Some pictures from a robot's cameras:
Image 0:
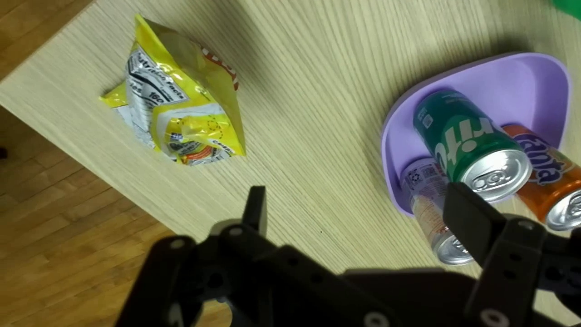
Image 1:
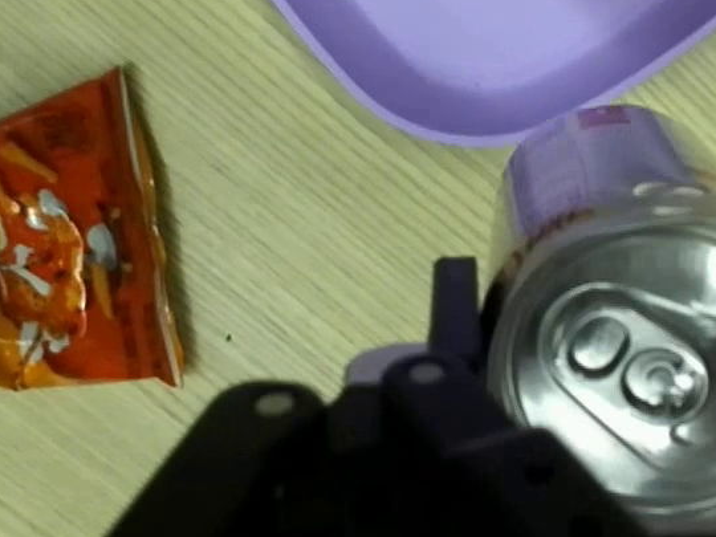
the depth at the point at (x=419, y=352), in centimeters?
13 centimeters, roughly.
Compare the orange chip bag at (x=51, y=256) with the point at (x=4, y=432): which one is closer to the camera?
The orange chip bag at (x=51, y=256) sits closer.
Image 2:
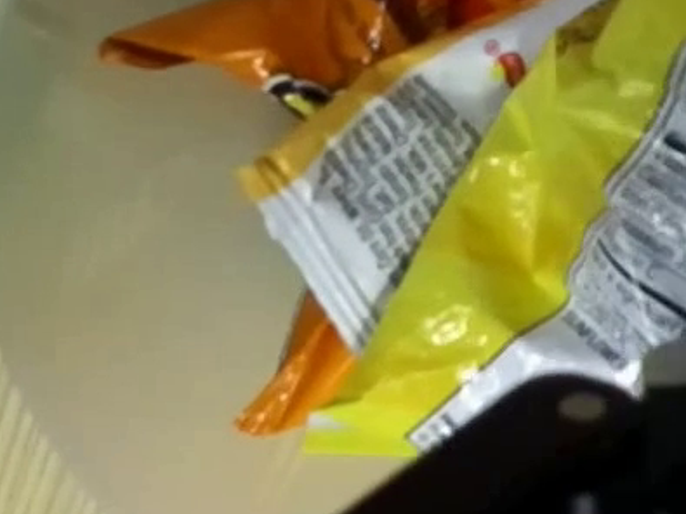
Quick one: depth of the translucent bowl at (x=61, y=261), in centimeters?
Roughly 21 centimeters.
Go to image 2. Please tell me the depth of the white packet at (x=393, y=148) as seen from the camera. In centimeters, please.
I'd say 18 centimeters.
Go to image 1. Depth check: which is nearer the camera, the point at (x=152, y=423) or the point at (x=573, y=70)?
the point at (x=573, y=70)
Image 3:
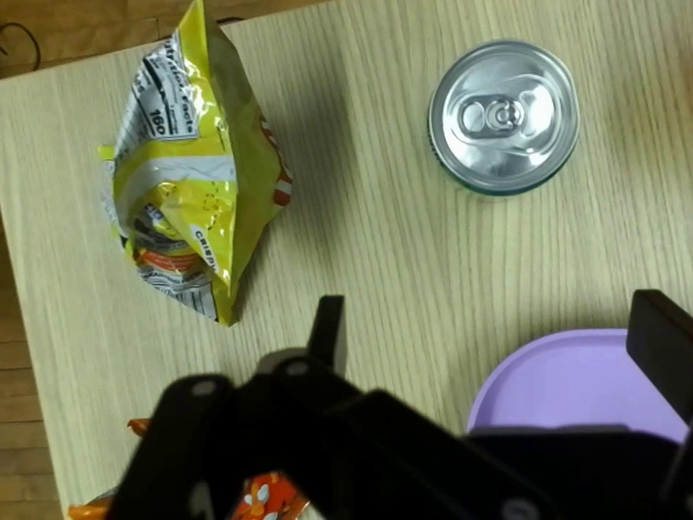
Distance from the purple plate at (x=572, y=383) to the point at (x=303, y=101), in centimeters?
About 22 centimeters, straight-line.
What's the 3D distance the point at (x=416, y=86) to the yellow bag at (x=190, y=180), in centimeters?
Roughly 14 centimeters in a straight line.
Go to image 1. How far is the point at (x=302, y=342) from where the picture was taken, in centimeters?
About 39 centimeters from the camera.
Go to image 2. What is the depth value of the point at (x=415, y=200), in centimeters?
The camera is 18 centimeters from the point at (x=415, y=200).
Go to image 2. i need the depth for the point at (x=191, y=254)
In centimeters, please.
The depth is 23 centimeters.
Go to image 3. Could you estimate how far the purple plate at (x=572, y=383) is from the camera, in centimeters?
Roughly 29 centimeters from the viewpoint.
